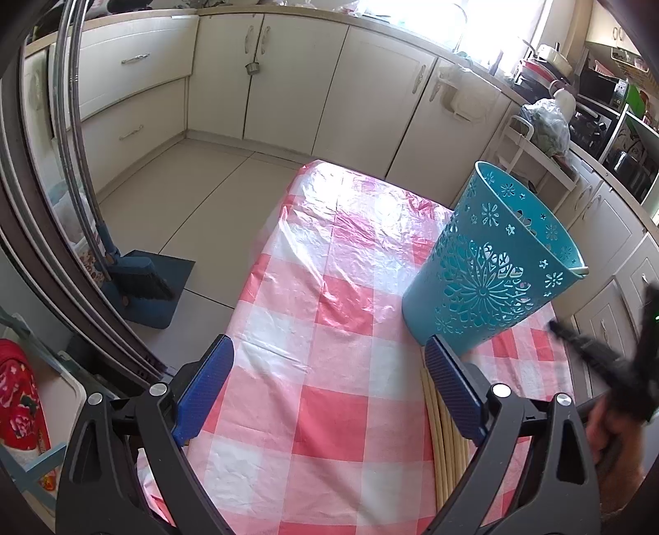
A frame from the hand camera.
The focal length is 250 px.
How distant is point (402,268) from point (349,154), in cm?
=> ~96.4 centimetres
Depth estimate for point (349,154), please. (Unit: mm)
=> ~1102 millimetres
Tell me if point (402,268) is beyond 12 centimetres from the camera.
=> yes
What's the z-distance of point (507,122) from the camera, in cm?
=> ~74.2 centimetres
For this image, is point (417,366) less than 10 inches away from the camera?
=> yes
